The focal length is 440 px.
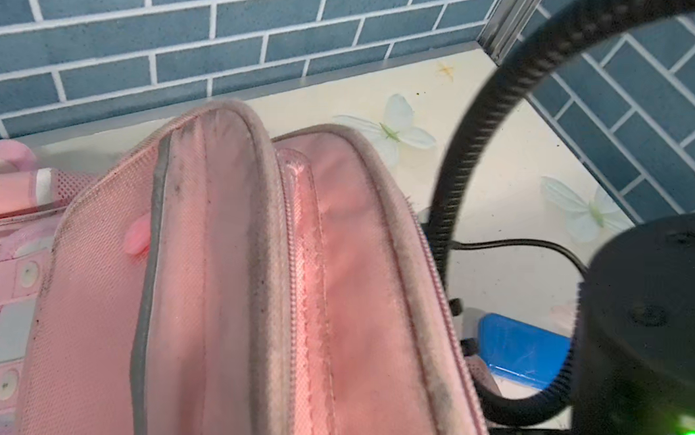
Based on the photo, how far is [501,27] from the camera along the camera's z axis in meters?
0.68

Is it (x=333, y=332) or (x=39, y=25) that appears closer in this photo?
(x=333, y=332)

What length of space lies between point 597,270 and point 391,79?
0.49m

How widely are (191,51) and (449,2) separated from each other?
1.104ft

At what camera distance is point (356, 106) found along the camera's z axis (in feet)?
1.75

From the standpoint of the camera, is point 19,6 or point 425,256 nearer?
point 425,256

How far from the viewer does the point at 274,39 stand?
0.49 m

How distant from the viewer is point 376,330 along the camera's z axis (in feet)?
0.34

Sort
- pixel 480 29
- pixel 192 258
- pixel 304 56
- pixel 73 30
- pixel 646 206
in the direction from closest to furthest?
pixel 192 258 → pixel 73 30 → pixel 304 56 → pixel 646 206 → pixel 480 29

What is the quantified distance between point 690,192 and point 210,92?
546mm

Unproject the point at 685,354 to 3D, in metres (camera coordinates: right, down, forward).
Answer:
(0.064, 0.026, 0.098)

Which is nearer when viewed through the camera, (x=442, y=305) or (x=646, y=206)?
(x=442, y=305)

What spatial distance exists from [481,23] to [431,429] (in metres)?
0.68

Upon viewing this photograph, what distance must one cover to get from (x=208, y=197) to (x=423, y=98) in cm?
47.2

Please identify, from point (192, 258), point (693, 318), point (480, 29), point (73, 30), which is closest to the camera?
point (693, 318)

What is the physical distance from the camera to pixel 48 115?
40.3 cm

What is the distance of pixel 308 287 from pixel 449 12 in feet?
1.93

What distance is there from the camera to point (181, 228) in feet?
0.43

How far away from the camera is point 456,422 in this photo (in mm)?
92

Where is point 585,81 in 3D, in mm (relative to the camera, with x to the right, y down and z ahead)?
(286, -152, 633)

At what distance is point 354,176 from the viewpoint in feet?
0.42

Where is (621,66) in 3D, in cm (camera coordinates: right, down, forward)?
(30.7, -15.8, 59.8)

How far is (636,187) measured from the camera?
61.3 cm
